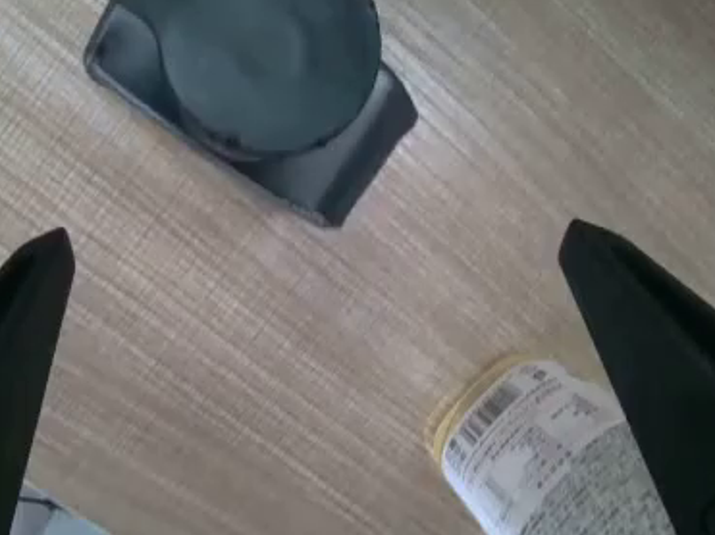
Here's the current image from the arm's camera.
Range to the white barcode label located at (x=552, y=484)?
=> 19.0 centimeters
Range to the surface at (x=37, y=185)?
=> 20.7 centimeters
Range to the surface at (x=112, y=443)?
=> 22.6 centimeters
Range to the surface at (x=710, y=176)?
=> 27.3 centimeters
Range to the surface at (x=502, y=464)?
=> 20.9 centimeters
Range to the surface at (x=193, y=360)?
=> 23.0 centimeters
